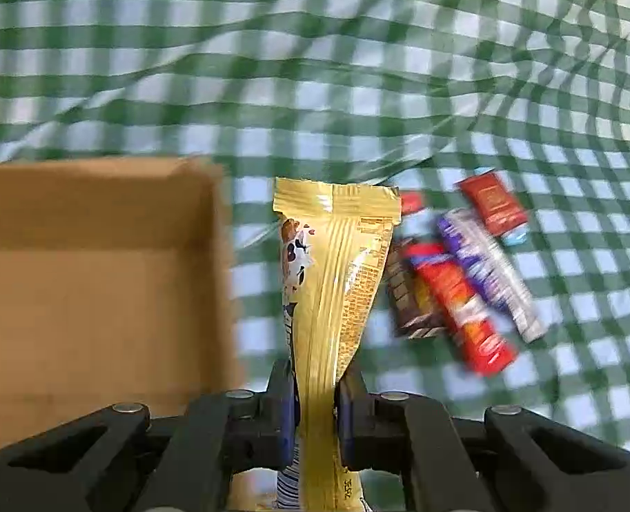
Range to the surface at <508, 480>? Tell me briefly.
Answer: It's 0.08 m away.
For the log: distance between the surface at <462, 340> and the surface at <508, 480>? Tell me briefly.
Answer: About 0.36 m.
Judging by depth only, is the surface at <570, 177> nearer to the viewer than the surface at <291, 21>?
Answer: no
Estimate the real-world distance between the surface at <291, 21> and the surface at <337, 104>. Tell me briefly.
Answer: The distance is about 0.10 m.
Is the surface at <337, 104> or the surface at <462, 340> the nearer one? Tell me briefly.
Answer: Closer: the surface at <462, 340>
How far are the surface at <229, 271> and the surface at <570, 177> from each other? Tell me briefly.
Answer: They're about 0.49 m apart.
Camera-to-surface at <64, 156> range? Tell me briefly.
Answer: It's 0.45 m away.
